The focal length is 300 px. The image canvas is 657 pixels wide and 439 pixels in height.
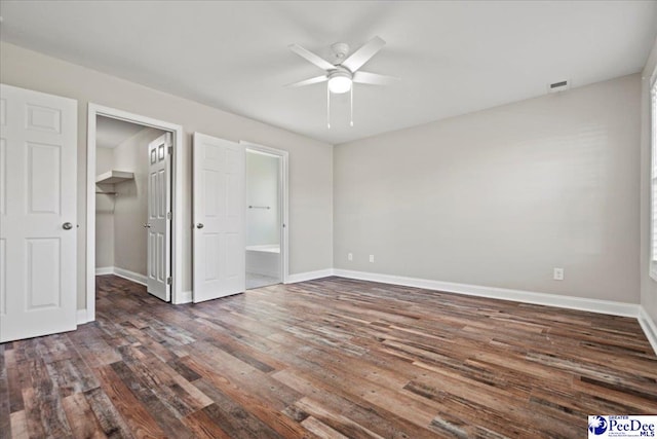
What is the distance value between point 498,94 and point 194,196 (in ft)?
12.6

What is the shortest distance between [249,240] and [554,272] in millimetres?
5640

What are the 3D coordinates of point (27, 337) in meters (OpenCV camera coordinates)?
(-2.49, 0.98, 2.52)

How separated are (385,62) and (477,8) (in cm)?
88

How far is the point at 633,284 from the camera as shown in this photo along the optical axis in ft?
10.1

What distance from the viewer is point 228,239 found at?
4078 millimetres

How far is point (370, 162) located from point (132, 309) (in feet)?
13.1

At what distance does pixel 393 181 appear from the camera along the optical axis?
4.99 m

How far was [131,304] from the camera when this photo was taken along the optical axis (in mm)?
3609

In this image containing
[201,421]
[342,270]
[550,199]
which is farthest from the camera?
[342,270]

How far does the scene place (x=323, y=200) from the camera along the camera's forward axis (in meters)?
5.66

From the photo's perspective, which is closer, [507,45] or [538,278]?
[507,45]

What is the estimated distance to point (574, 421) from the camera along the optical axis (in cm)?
146

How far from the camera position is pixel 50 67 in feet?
9.12

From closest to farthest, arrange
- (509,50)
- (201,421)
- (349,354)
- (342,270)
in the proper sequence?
(201,421) → (349,354) → (509,50) → (342,270)

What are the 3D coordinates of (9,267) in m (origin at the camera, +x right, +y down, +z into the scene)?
(-2.60, 0.39, 2.48)

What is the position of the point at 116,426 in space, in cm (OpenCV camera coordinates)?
(-99, 96, 142)

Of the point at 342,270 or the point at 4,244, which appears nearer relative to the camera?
the point at 4,244

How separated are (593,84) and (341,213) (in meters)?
3.81

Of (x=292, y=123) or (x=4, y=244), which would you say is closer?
(x=4, y=244)

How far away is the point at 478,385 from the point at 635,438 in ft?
2.17

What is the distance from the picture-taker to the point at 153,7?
216cm

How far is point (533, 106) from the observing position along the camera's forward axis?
367 centimetres
